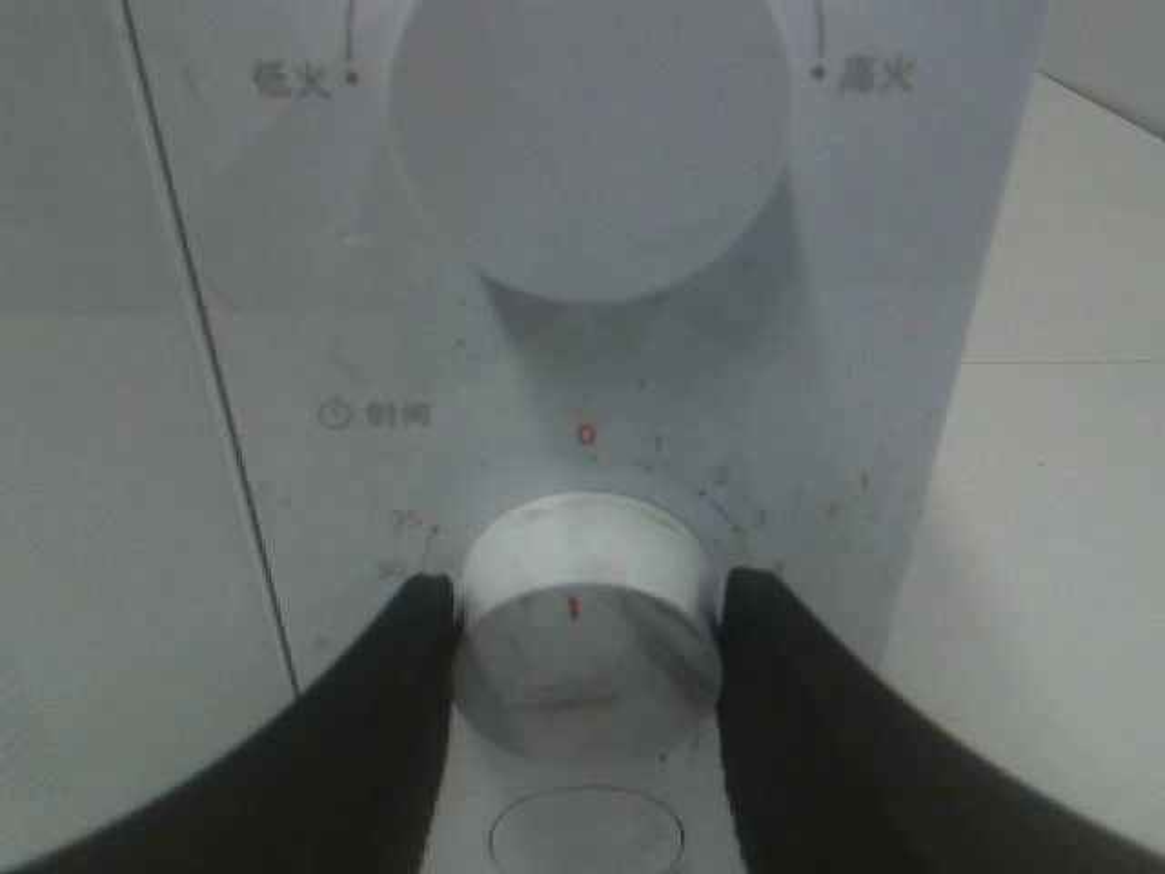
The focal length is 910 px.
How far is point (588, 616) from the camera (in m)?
0.115
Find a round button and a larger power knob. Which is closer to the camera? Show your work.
Round button: at (587, 840), depth ≈ 16.9 cm
Larger power knob: at (592, 137), depth ≈ 8.4 cm
Comparison: 8.4 < 16.9
Closer: larger power knob
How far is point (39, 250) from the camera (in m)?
0.110
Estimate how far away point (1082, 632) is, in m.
0.282
